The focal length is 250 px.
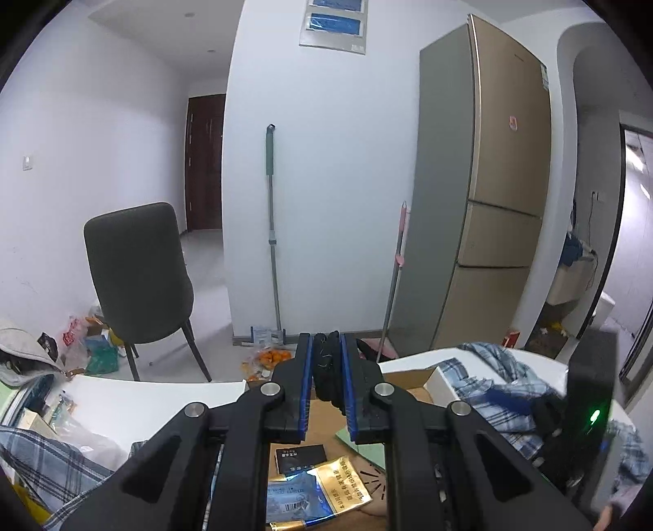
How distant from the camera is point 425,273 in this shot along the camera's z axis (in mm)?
1123

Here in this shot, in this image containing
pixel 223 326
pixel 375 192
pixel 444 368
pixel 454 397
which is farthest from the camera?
pixel 223 326

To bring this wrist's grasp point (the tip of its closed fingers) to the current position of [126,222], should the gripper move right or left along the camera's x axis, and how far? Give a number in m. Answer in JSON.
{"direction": "left", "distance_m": 0.620}

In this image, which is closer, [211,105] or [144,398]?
[144,398]

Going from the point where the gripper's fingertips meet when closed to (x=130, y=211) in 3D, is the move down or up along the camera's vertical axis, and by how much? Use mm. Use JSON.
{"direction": "up", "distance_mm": 234}

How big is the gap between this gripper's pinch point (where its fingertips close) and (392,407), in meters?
0.064

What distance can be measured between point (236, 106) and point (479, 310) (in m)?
1.438

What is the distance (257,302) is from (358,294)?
1.866ft

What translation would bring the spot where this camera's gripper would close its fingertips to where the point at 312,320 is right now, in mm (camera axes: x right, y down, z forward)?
(-78, 226, 1308)

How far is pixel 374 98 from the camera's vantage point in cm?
98.1

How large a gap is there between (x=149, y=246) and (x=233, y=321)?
2.547ft

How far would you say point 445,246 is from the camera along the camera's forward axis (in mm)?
949

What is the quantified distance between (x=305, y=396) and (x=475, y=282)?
1025mm

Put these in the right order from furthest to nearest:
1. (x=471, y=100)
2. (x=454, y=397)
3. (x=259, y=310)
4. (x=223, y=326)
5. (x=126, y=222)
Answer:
(x=223, y=326), (x=259, y=310), (x=471, y=100), (x=126, y=222), (x=454, y=397)

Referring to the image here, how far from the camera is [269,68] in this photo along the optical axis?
84.4 cm

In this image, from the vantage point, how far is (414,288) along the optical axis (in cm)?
122.6

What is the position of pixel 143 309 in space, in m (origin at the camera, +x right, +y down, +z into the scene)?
(-0.678, 0.123, 0.742)

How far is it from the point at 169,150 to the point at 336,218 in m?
2.880

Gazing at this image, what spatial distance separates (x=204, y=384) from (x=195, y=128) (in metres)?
3.938

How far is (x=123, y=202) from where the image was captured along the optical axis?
174.0cm

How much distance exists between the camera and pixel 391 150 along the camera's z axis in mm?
1105

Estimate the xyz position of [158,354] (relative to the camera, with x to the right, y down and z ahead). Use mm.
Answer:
(-1026, 482, 1229)

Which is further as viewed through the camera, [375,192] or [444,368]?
[375,192]

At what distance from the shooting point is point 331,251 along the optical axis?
1279 millimetres

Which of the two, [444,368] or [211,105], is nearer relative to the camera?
[444,368]

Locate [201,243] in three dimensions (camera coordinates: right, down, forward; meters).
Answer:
(-1.715, -0.445, 3.116)

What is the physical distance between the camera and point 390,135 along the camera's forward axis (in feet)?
3.518
